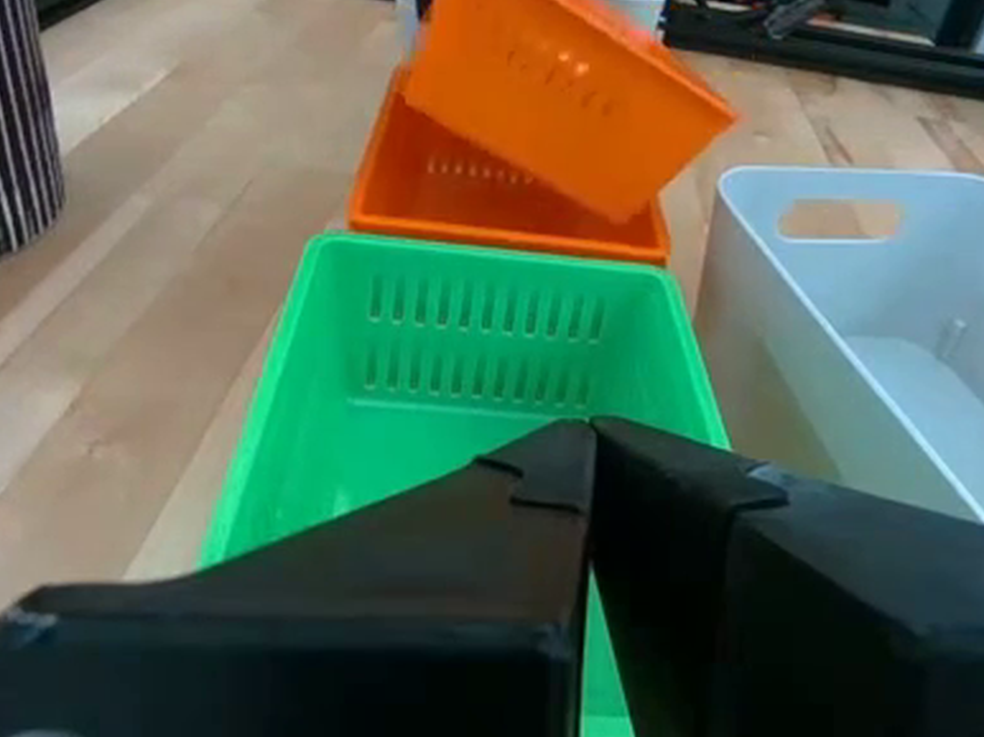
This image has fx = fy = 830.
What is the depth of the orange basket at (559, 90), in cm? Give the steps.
Actual size ≈ 12.0 cm
Edge pixels: (431, 5), (687, 165)
Size in the image = √((687 − 431)² + (165 − 5)²) = 302 px
Distance from the camera = focal length × actual size ÷ size in the image = 830 × 12.0 ÷ 302 = 33.0 cm
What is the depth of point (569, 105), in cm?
33.1
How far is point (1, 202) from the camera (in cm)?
33.4
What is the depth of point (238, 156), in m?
0.451
